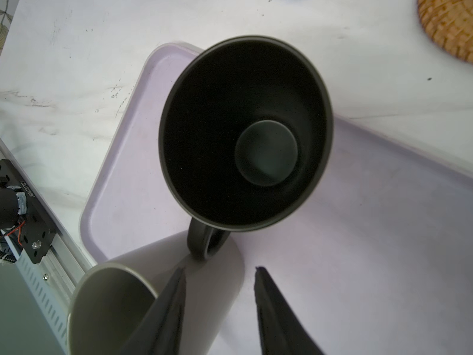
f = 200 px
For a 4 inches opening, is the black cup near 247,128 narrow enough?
Yes
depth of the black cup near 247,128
18.6 centimetres
